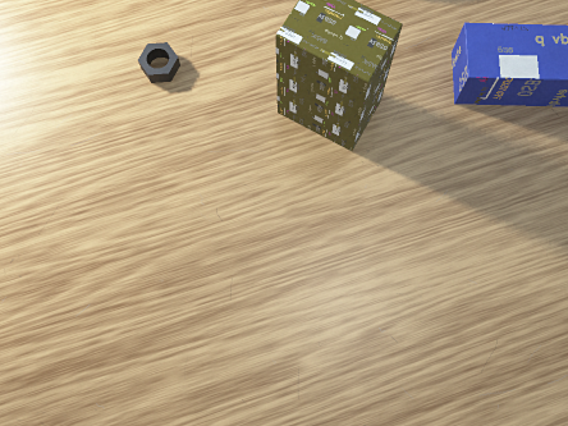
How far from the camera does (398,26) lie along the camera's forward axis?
25.40 inches

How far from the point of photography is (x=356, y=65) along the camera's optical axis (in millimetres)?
634

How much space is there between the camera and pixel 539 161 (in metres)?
0.79

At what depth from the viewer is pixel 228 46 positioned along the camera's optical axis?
83.0 cm

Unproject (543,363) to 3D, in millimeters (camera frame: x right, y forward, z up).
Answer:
(255, 732, -148)

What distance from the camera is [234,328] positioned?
29.23 inches

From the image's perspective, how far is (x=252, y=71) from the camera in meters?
0.82

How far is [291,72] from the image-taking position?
0.69m

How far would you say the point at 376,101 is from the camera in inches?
30.35

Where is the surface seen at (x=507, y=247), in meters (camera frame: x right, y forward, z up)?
(0.231, 0.764, -0.036)

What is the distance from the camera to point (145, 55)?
80.4 centimetres
